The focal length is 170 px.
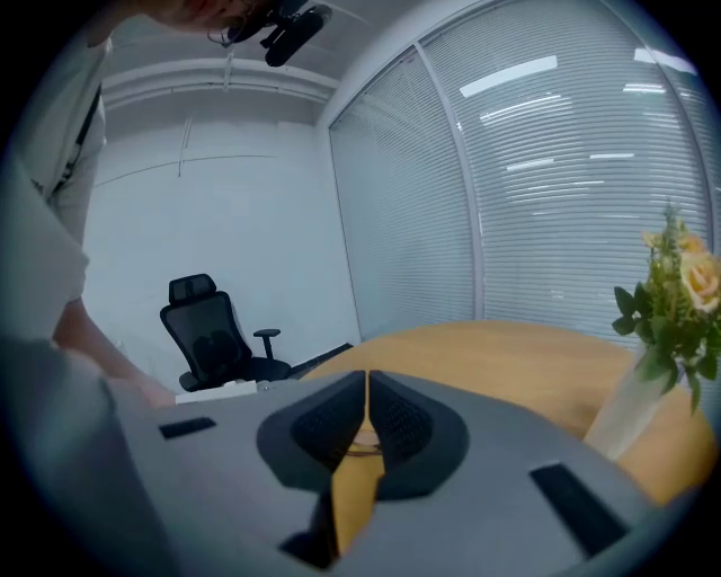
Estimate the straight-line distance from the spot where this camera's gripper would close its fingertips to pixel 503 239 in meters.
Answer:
0.786

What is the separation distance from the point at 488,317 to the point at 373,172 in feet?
3.642

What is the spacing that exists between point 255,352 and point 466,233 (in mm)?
1761

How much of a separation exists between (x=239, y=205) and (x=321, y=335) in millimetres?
1412

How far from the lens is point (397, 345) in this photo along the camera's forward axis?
20.95 inches

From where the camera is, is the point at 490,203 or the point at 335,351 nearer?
the point at 490,203

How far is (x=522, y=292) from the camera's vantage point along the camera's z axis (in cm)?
55.9

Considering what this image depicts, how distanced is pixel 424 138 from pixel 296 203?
119.1cm

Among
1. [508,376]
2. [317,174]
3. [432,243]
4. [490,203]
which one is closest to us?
[508,376]

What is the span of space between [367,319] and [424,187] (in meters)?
1.109

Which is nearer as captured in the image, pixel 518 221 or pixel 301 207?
pixel 518 221

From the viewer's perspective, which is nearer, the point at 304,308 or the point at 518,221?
the point at 518,221

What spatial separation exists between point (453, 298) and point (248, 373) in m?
1.350

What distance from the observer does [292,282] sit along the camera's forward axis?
1.459 meters

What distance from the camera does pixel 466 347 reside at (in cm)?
44.1

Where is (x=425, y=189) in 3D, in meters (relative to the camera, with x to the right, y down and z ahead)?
(0.316, -0.514, 0.801)

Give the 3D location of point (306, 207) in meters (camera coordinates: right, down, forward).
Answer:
(-0.554, -0.753, 1.484)

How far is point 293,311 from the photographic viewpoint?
4.867ft

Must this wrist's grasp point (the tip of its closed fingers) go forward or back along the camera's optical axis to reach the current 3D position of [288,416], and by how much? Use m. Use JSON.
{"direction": "back", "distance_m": 0.052}

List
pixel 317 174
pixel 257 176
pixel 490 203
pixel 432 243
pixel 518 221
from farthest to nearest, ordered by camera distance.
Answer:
pixel 317 174
pixel 257 176
pixel 432 243
pixel 490 203
pixel 518 221

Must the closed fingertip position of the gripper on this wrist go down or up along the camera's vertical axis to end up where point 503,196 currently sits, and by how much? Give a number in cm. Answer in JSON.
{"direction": "up", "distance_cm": 42.0}

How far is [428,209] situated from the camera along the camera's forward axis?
2.687ft

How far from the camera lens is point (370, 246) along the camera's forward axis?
1242 mm

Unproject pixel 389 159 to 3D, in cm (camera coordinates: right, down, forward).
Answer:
(14.8, -79.4, 90.8)

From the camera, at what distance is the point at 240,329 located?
1220mm

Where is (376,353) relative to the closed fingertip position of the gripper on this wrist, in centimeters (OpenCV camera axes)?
(4.2, 15.2, 40.0)

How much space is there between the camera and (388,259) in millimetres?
1139
